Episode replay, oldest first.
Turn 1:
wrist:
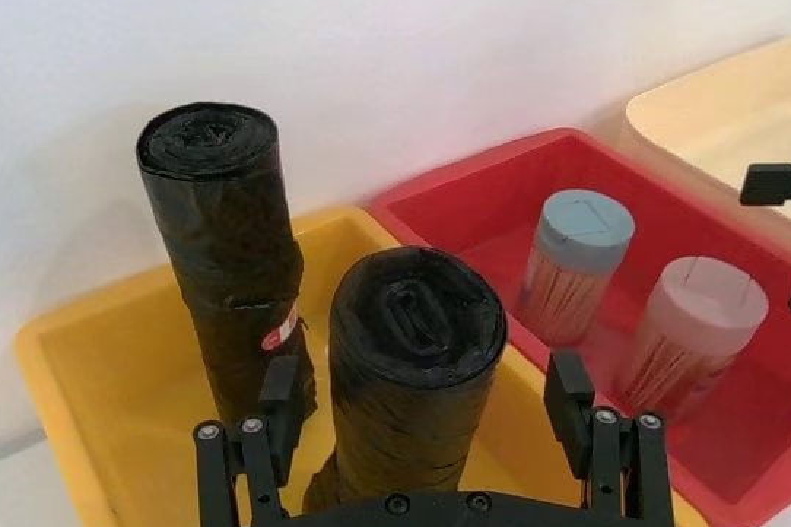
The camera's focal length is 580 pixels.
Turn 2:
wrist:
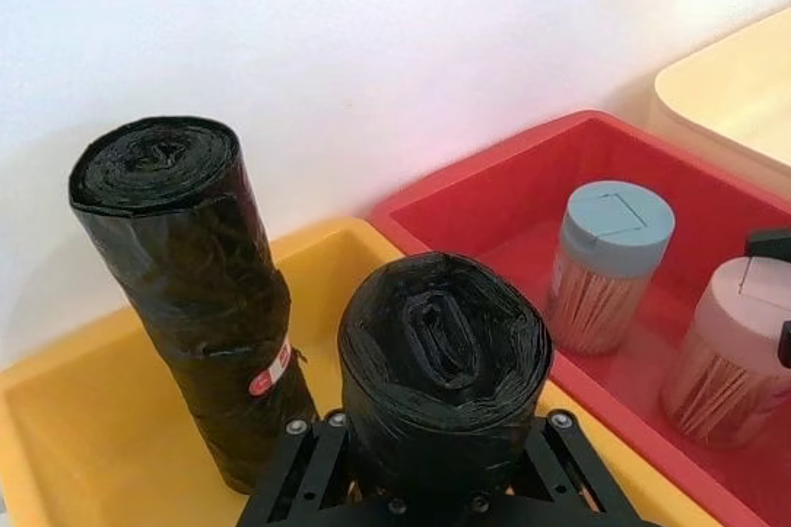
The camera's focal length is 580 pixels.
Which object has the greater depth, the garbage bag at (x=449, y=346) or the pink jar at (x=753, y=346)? The pink jar.
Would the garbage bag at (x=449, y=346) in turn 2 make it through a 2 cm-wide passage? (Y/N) N.
